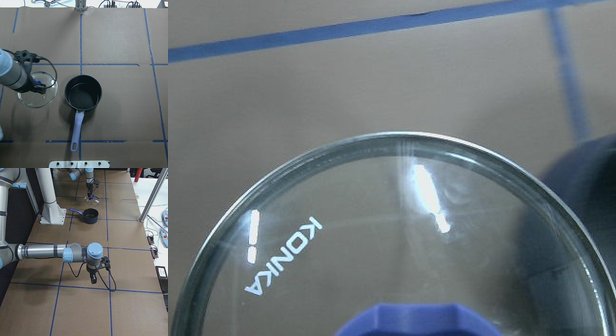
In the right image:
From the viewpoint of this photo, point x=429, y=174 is 20.8 cm away.
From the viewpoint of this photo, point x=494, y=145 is 32.5 cm away.
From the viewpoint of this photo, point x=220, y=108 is 30.7 cm away.
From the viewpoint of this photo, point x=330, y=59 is 31.8 cm away.
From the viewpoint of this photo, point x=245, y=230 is 19.1 cm away.
